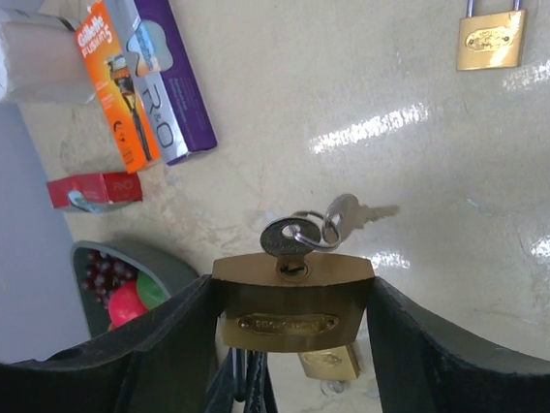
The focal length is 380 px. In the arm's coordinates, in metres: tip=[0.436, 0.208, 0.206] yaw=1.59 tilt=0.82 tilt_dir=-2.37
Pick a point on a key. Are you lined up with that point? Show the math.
Key: at (288, 234)
Spot straight below the gripper: (292, 284)
Offset right in the picture ≈ 0.004 m
Offset up in the picture ≈ 0.024 m
Picture right, in the arm's axes = (cos(yaw), sin(yaw)) = (cos(1.59), sin(1.59)) = (-0.019, 1.000)
Picture up, in the arm's axes = (-sin(yaw), cos(yaw)) = (-1.000, -0.019)
Move = offset right × picture right + offset up × picture up = 0.004 × (-0.019, 1.000) + 0.024 × (-1.000, -0.019) = (-0.024, 0.004) m
Goal = tip + move = (0.436, 0.208) + (-0.024, 0.004) = (0.412, 0.212) m
Distance to move = √((-0.024)² + 0.004²) = 0.024 m
Lined up (within 0.02 m)? 0.024 ≥ 0.02, so no
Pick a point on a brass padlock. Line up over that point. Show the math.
Brass padlock: at (293, 301)
Spot straight below the gripper: (292, 284)
Offset right in the picture ≈ 0.010 m
Offset up in the picture ≈ 0.001 m
Picture right, in the arm's axes = (cos(yaw), sin(yaw)) = (cos(1.59), sin(1.59)) = (-0.019, 1.000)
Picture up, in the arm's axes = (-sin(yaw), cos(yaw)) = (-1.000, -0.019)
Move = offset right × picture right + offset up × picture up = 0.010 × (-0.019, 1.000) + 0.001 × (-1.000, -0.019) = (-0.001, 0.010) m
Goal = tip + move = (0.436, 0.208) + (-0.001, 0.010) = (0.435, 0.218) m
Distance to move = √((-0.001)² + 0.010²) = 0.010 m
Lined up before the move (within 0.02 m)? 0.010 < 0.02, so yes
